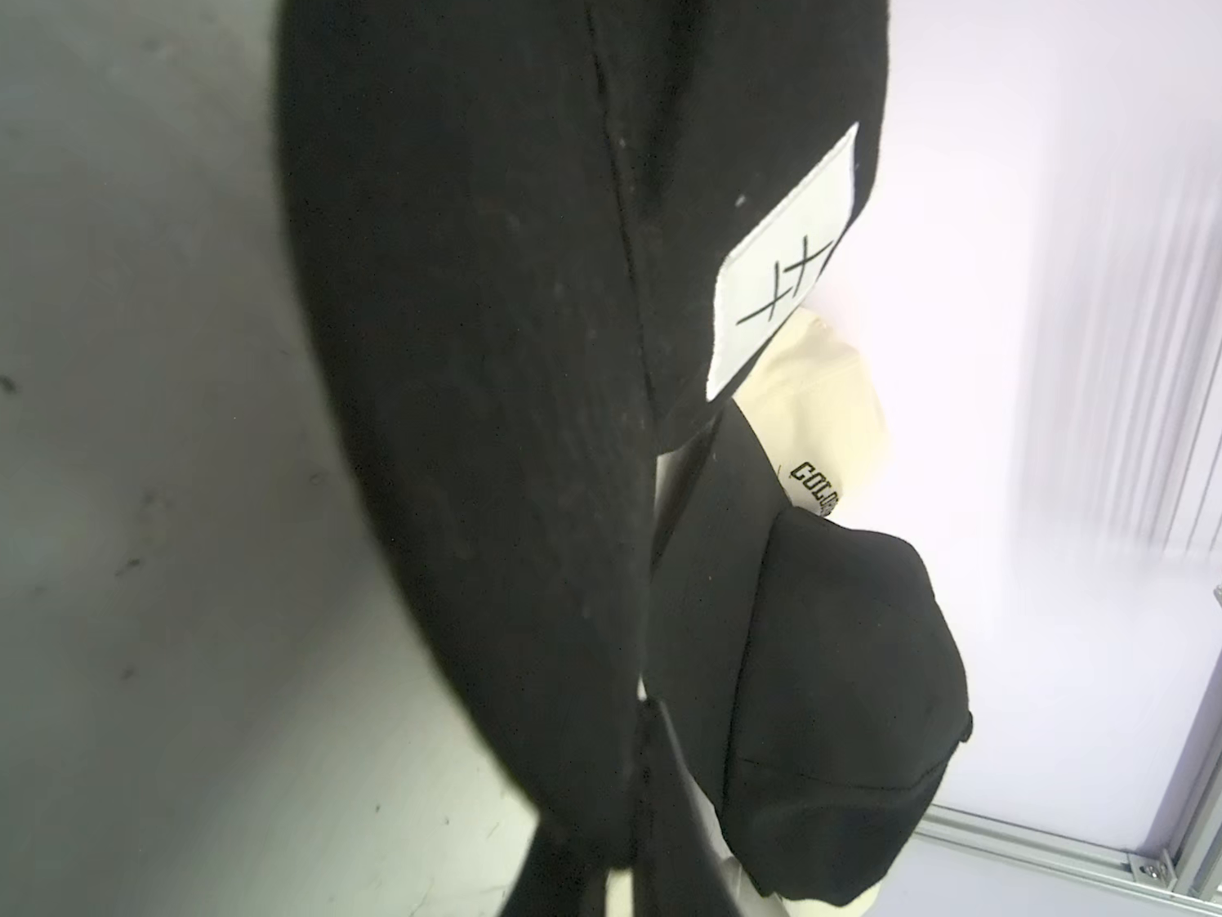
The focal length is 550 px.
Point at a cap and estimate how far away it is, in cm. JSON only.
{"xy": [808, 680], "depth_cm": 26.0}
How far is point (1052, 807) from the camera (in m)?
0.65
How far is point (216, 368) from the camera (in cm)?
8.9
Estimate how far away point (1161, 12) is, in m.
0.30
